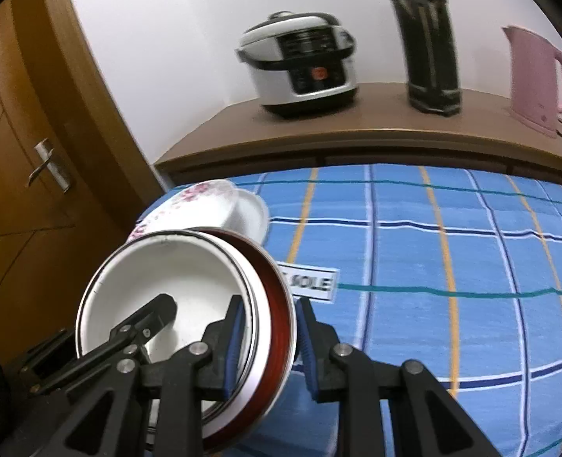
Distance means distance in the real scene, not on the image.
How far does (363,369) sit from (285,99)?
42.3 centimetres

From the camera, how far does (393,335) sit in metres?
0.158

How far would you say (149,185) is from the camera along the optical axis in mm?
476

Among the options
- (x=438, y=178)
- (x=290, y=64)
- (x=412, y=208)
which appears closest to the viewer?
(x=412, y=208)

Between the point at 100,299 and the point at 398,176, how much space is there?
13.50 inches

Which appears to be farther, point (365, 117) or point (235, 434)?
point (365, 117)

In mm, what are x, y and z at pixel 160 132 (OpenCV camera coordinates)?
(-287, -237, 497)

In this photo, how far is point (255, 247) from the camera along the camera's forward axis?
0.398ft

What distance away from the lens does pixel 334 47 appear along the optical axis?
1.064 feet

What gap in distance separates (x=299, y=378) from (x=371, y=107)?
452 mm

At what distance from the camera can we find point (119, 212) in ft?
1.742

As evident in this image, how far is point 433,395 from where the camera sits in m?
0.050

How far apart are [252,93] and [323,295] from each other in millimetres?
721

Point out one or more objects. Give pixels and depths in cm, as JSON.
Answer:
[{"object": "white label", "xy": [309, 283], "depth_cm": 21.6}]

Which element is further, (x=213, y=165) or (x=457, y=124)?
(x=213, y=165)

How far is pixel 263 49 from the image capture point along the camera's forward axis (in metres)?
0.326

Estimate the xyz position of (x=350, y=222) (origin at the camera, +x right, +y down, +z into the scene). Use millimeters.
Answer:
(76, -7, 256)

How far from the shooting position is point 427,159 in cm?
31.5
